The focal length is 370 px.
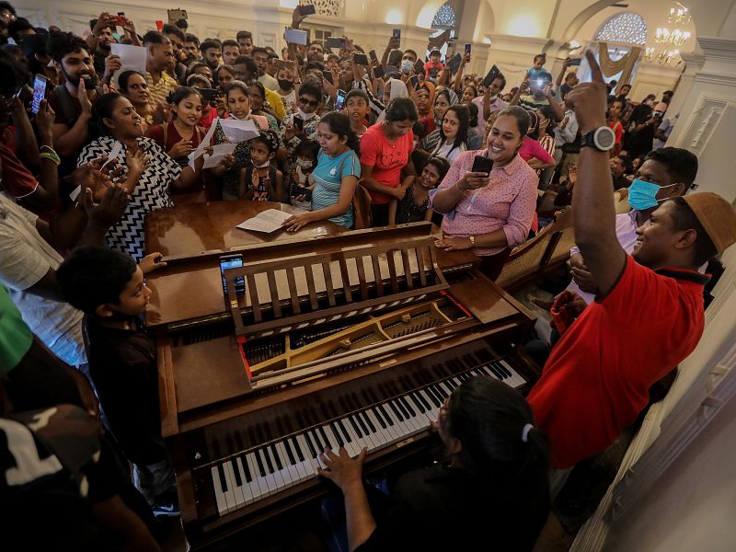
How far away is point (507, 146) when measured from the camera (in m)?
2.95

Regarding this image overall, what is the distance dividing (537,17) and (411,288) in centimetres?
1562

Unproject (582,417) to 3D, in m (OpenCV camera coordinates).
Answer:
(1.22, 0.80, 2.06)

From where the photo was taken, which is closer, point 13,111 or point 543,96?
point 13,111

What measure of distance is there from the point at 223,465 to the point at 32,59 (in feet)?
20.6

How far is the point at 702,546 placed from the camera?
1204 mm

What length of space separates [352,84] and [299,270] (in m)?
7.02

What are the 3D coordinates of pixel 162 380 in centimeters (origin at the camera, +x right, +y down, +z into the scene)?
(-99, 51, 181)

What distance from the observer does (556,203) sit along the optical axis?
233 inches

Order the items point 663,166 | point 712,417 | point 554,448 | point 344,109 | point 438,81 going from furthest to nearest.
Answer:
point 438,81 → point 344,109 → point 663,166 → point 554,448 → point 712,417

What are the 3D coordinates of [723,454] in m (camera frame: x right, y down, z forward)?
(1.47, 0.74, 1.48)

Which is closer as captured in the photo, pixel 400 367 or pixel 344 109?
pixel 400 367

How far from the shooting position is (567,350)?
2045 millimetres

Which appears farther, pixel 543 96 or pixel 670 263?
pixel 543 96

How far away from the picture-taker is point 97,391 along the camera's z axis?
1942 mm

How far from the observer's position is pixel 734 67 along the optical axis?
21.1 ft

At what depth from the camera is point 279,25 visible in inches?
510

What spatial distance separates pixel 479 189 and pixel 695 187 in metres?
6.45

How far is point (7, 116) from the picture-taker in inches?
101

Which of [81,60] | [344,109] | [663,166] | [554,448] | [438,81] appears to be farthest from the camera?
[438,81]

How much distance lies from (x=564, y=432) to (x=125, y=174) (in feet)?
12.3

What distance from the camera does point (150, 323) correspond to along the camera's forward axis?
1.99m

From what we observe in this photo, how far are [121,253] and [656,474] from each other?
318 centimetres
